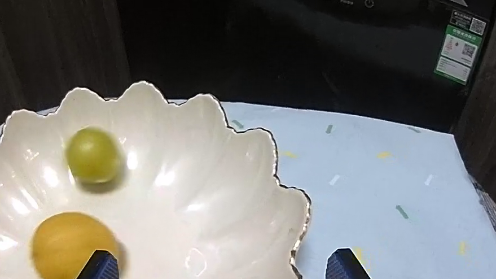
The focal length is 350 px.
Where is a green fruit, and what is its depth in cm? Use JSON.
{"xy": [92, 152], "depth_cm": 26.0}
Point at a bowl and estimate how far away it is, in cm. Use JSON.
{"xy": [205, 224], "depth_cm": 26.2}
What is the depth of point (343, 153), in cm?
32.0
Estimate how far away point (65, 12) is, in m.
0.539
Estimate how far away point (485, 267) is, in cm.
21.4
